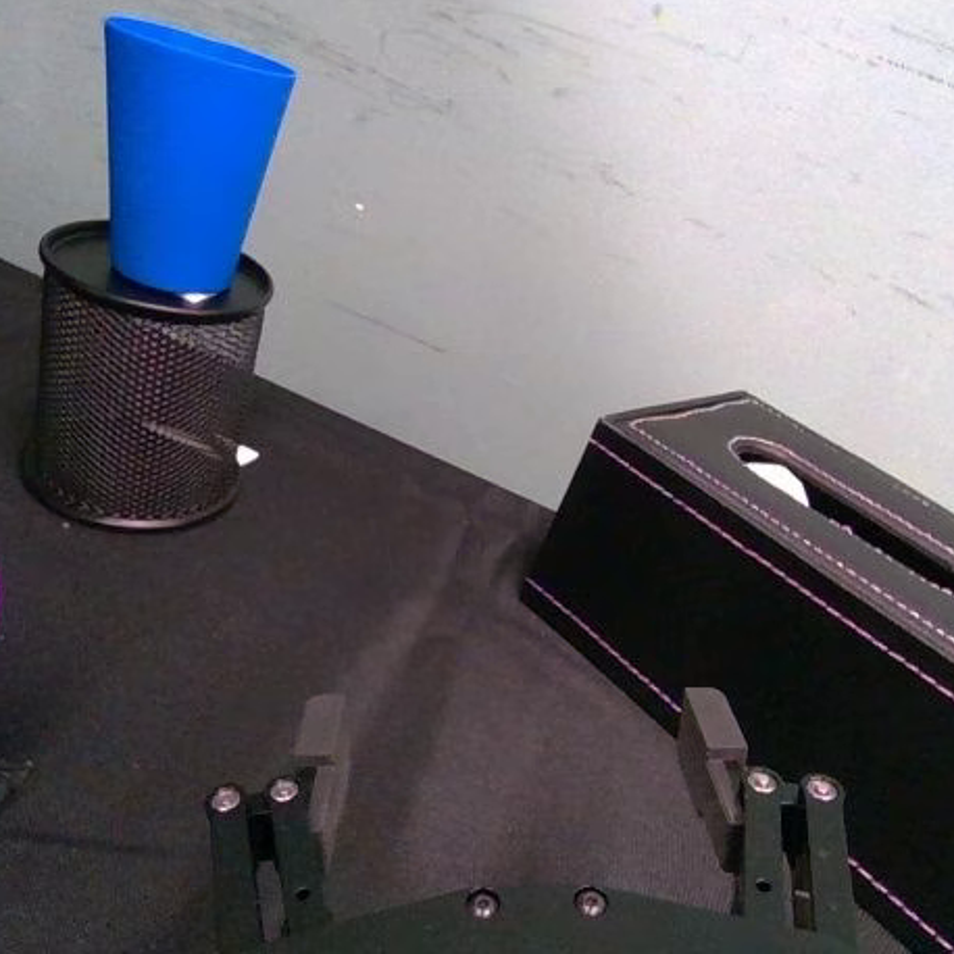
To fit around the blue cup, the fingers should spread 5.0 cm.
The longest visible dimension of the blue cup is 9.3 cm.
